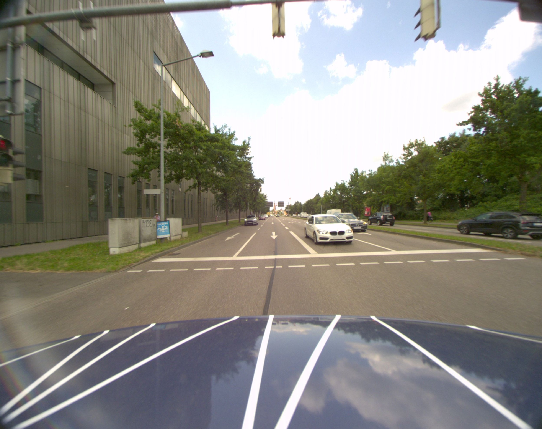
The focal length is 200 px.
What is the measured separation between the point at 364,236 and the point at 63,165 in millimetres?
19214

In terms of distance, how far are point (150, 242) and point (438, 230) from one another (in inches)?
910

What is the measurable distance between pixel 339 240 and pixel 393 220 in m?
17.8

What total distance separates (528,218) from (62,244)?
998 inches

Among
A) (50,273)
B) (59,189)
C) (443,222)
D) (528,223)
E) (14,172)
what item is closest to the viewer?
(14,172)

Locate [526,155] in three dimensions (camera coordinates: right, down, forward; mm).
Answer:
(18873, -4310, 14469)

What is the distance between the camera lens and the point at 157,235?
10.2 metres

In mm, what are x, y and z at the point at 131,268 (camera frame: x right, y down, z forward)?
(-4523, 1738, 6419)

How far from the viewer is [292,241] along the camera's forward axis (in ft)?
38.3

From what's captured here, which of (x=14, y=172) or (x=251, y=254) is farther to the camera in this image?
(x=251, y=254)

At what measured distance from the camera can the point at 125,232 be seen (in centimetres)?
778

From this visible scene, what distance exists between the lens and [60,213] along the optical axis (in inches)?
467

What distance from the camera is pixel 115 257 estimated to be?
7.31 metres

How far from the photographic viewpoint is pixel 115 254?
289 inches

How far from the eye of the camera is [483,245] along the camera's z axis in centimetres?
742

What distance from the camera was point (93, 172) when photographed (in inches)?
555

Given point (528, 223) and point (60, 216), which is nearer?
point (528, 223)

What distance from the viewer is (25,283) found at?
5155 millimetres

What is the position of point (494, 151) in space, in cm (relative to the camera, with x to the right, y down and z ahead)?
(1742, -489, 1529)

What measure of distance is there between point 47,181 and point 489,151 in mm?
30161

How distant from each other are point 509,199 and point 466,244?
2793cm

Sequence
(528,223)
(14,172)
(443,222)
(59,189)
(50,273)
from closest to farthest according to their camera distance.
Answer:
(14,172) → (50,273) → (528,223) → (59,189) → (443,222)
